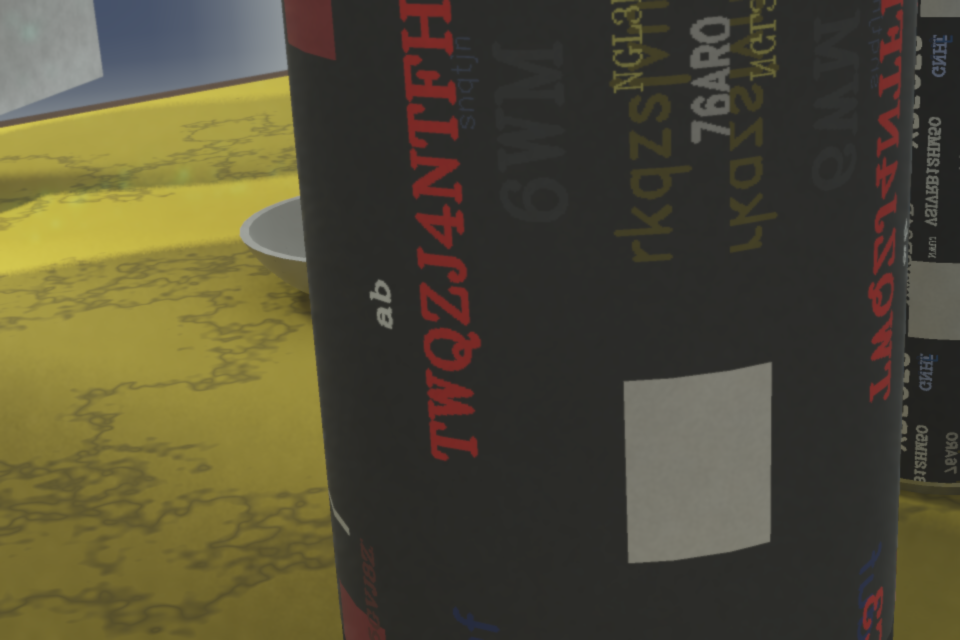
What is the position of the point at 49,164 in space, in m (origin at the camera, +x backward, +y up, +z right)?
(-0.733, 0.072, -0.198)

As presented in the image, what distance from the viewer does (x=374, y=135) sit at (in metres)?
0.199

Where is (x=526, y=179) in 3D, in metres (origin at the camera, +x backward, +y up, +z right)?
(-0.190, 0.017, 0.006)

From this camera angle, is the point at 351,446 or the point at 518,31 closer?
the point at 518,31

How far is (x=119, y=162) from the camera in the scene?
72.9 cm

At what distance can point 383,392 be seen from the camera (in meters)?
0.213

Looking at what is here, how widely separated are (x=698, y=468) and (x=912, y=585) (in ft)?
0.484

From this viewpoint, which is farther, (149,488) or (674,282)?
(149,488)

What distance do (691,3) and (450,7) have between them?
2.8cm

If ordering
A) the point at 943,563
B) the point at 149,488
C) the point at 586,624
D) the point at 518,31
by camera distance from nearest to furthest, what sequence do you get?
the point at 518,31 → the point at 586,624 → the point at 943,563 → the point at 149,488

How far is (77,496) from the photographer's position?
15.52 inches

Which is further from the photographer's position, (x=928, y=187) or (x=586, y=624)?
(x=928, y=187)

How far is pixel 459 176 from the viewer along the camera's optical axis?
19.3cm

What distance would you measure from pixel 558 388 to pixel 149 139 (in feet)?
1.983

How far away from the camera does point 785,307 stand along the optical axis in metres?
0.199

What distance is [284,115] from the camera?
0.806m

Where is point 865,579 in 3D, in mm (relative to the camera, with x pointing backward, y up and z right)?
(-225, -37, 55)

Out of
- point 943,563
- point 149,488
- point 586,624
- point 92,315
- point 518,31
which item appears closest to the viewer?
point 518,31

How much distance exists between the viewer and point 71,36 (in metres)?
5.392

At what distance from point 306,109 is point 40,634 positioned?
0.167 m

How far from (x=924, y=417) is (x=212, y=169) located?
420 millimetres

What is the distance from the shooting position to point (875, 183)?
0.672 feet
